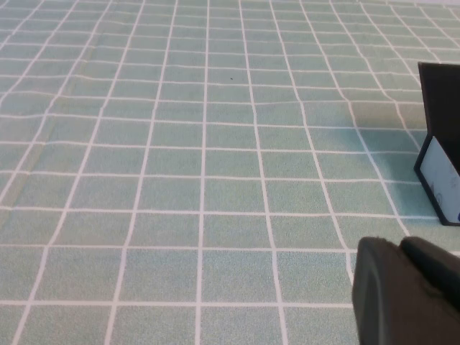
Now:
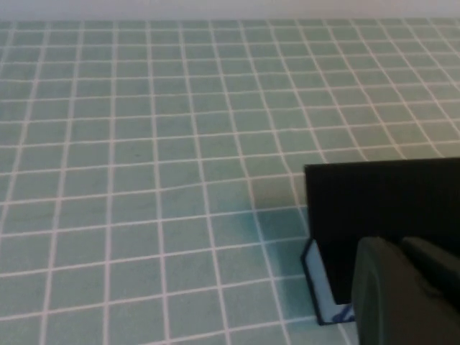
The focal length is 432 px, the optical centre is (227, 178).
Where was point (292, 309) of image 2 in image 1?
[409, 208]
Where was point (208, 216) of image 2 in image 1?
[306, 127]
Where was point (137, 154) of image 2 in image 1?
[232, 78]
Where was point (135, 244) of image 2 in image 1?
[231, 139]
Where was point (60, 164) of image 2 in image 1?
[158, 78]
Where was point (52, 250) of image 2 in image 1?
[148, 134]
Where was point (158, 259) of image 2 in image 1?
[255, 152]
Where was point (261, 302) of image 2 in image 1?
[370, 196]
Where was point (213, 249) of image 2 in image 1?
[313, 152]
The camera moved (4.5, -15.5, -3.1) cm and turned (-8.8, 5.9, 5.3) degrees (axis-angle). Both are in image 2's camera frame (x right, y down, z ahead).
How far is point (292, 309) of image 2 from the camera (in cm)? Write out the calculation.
Match in image 1: (409, 208)
Lens distortion: small
Without the rotation = (409, 208) rotated by (8.8, -5.9, -5.3) degrees = (358, 127)
Parallax in y = 127 − 309 = -182 px
Pixels from centre = 127 − 178 = -51 px
Depth = (focal length × move down − pixels from centre × move ahead) / parallax = (432 × (-15.5) − (-51) × (-3.1)) / (-182) = (-6696 − 158.1) / (-182) = -6854.1 / (-182) = 37.7 cm
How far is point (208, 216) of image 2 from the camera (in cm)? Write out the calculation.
Match in image 1: (306, 127)
Lens distortion: small
Without the rotation = (306, 127) rotated by (8.8, -5.9, -5.3) degrees = (254, 54)
Parallax in y = 54 − 216 = -162 px
Pixels from centre = 54 − 178 = -124 px
Depth = (focal length × move down − pixels from centre × move ahead) / parallax = (432 × (-15.5) − (-124) × (-3.1)) / (-162) = (-6696 − 384.4) / (-162) = -7080.4 / (-162) = 43.7 cm
